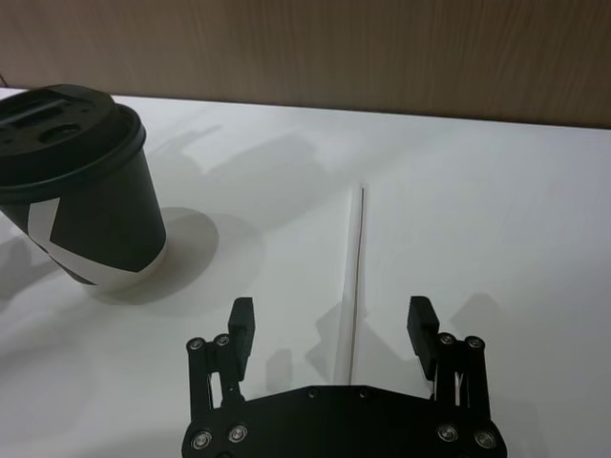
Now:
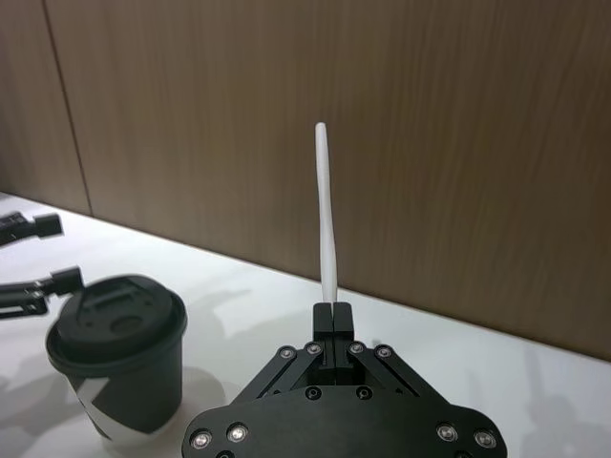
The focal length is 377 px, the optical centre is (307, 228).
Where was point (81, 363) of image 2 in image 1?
[15, 185]
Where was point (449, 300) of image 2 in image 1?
[447, 95]
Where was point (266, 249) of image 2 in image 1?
[228, 79]
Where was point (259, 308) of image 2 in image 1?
[234, 141]
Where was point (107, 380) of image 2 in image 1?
[58, 201]
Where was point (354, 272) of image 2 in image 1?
[336, 85]
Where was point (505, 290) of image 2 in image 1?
[513, 67]
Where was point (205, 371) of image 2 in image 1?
[187, 208]
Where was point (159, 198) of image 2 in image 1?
[82, 40]
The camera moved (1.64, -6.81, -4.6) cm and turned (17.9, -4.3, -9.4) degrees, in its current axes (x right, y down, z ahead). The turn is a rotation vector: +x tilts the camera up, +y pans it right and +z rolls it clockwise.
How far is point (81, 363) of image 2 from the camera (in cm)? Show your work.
Same point in image 1: (15, 185)
Lens distortion: small
Without the rotation = (15, 185) rotated by (-17.9, 4.3, 9.4) degrees = (60, 260)
Shift in y = 260 − 363 = -103 px
Pixels from centre = 260 − 228 = 32 px
Depth = (focal length × move down − pixels from centre × move ahead) ÷ shift = (377 × (-6.81) − 32 × (-4.6)) ÷ (-103) = (-2567.37 − (-147.2)) ÷ (-103) = -2420.17 ÷ (-103) = 23.5 cm
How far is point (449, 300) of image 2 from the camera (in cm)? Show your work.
Same point in image 1: (447, 95)
Lens distortion: small
Without the rotation = (447, 95) rotated by (-17.9, 4.3, 9.4) degrees = (483, 241)
Shift in y = 241 − 300 = -59 px
Pixels from centre = 241 − 228 = 13 px
Depth = (focal length × move down − pixels from centre × move ahead) ÷ shift = (377 × (-6.81) − 13 × (-4.6)) ÷ (-59) = (-2567.37 − (-59.8)) ÷ (-59) = -2507.57 ÷ (-59) = 42.5 cm
